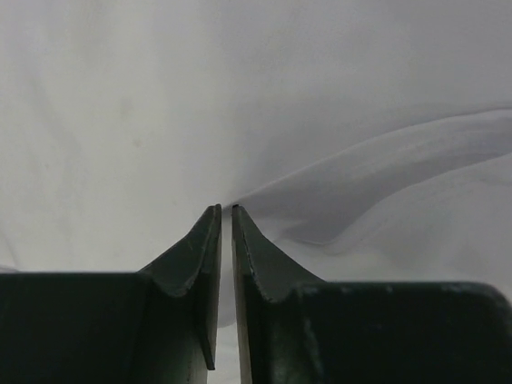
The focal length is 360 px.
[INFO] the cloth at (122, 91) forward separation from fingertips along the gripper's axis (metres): 0.06
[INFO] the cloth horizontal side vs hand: left
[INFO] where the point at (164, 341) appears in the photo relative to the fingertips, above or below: below
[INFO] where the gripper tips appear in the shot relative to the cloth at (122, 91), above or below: below
